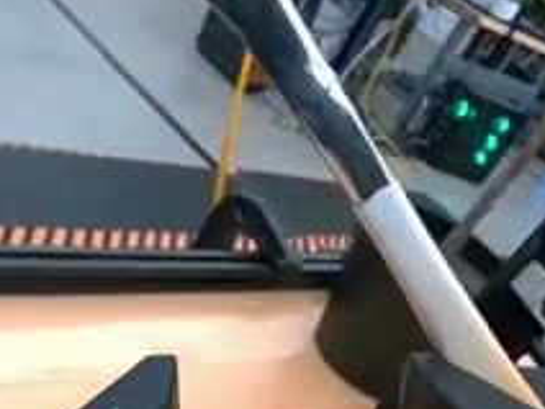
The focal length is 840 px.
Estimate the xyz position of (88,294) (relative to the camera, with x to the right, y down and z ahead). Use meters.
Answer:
(-0.107, 0.052, 0.475)

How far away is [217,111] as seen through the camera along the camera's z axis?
3.92 metres

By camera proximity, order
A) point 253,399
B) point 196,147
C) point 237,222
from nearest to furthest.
point 253,399 → point 237,222 → point 196,147

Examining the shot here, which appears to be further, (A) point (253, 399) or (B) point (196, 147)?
(B) point (196, 147)

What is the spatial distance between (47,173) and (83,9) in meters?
1.96

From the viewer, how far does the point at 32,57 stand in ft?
10.86

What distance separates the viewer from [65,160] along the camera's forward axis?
2679mm

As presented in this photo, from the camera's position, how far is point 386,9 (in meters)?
4.98

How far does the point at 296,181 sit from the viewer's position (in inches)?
145.30

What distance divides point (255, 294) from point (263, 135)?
135.44 inches

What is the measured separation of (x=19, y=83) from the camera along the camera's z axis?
304.8 centimetres

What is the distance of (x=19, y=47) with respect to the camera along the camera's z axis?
3355mm

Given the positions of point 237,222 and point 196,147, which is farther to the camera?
point 196,147

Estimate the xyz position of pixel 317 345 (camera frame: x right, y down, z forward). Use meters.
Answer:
(0.029, 0.096, 0.561)

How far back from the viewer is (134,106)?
3433mm

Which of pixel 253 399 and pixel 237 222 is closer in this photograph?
pixel 253 399

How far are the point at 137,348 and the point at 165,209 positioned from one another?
2325 millimetres

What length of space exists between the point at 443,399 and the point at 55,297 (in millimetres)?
394

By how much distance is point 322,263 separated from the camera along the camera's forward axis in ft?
2.06

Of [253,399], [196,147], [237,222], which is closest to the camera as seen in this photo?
[253,399]

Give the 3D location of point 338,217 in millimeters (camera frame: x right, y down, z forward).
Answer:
(269, 59, 3578)

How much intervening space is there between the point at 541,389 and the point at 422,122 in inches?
197.51

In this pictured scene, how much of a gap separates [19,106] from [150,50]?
1.47 m
